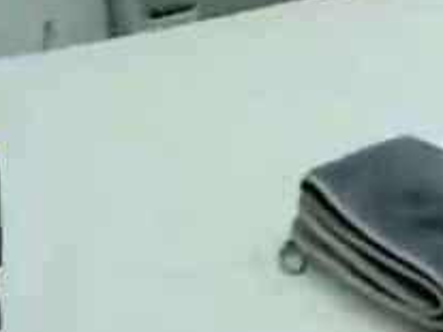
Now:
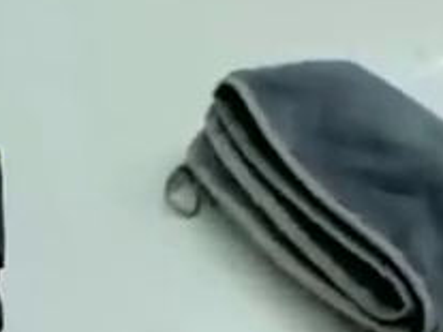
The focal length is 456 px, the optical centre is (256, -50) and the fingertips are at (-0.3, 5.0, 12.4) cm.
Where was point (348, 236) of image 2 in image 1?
[402, 265]
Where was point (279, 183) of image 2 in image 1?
[353, 239]
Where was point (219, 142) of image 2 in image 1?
[310, 220]
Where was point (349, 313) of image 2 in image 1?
[413, 317]
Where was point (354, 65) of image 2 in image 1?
[408, 138]
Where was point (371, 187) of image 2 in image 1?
[415, 229]
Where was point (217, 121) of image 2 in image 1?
[305, 206]
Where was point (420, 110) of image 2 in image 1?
out of view
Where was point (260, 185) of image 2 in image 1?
[340, 243]
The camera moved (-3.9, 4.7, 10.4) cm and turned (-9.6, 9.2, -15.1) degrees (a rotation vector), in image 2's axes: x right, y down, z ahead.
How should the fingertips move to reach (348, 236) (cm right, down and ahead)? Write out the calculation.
Same point in image 1: (402, 265)
Lens distortion: large, but it mostly cancels out here
Corrected for the turn = (402, 265) rotated by (9.6, -9.2, 15.1) degrees = (249, 172)
Disparity in x = 249 − 348 = -99 px
Pixels from centre = 249 − 256 = -7 px
Depth = (focal length × move right − pixels from centre × move ahead) / disparity = (456 × (-3.9) − (-7) × 10.4) / (-99) = (-1778.4 − (-72.8)) / (-99) = -1705.6 / (-99) = 17.2 cm
Right of the camera ≈ 4.1 cm
Down from the camera ≈ 12.8 cm
From the fingertips = (right, down, depth) − fingertips = (4.1, 12.8, 17.2) − (-0.3, 5.0, 12.4) = (4.4, 7.8, 4.8) cm
Would the fingertips close on that exact spot? no
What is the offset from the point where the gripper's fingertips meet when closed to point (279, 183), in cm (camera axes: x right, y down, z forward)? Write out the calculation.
Same point in image 1: (353, 239)
Lens distortion: large, but it mostly cancels out here
Corrected for the turn = (353, 239) rotated by (9.6, -9.2, 15.1) degrees = (213, 145)
Disparity in x = 213 − 279 = -66 px
Pixels from centre = 213 − 256 = -43 px
Depth = (focal length × move right − pixels from centre × move ahead) / disparity = (456 × (-3.9) − (-43) × 10.4) / (-66) = (-1778.4 − (-447.2)) / (-66) = -1331.2 / (-66) = 20.2 cm
Right of the camera ≈ 1.1 cm
Down from the camera ≈ 11.4 cm
From the fingertips = (right, down, depth) − fingertips = (1.1, 11.4, 20.2) − (-0.3, 5.0, 12.4) = (1.4, 6.4, 7.8) cm
Would the fingertips close on that exact spot? no
